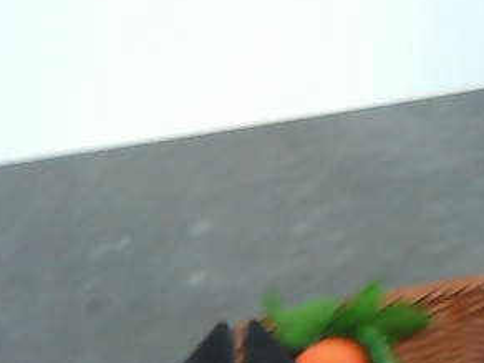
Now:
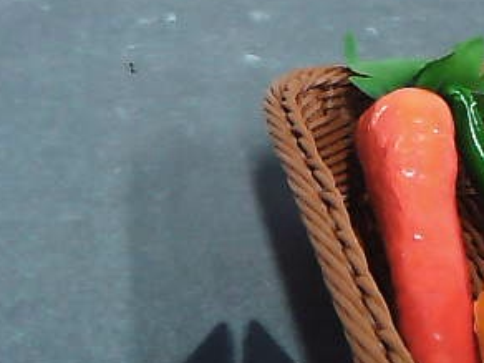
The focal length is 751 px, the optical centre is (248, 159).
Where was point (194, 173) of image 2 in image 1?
out of view
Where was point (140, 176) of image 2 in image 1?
out of view
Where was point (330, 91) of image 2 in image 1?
hidden
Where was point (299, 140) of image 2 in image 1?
out of view
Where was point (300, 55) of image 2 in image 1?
[241, 267]
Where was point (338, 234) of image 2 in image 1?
out of view
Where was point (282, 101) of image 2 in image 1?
out of view
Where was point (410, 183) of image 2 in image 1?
out of view
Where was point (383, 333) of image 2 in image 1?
out of view
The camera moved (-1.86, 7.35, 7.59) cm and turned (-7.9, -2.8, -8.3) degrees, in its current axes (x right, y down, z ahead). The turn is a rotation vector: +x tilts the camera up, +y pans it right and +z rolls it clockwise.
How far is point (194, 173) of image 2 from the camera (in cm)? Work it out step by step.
Match in image 1: out of view, so can't triangulate
Estimated depth ≈ 38.1 cm
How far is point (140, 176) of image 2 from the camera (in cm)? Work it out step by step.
Match in image 1: out of view, so can't triangulate
Estimated depth ≈ 37.6 cm
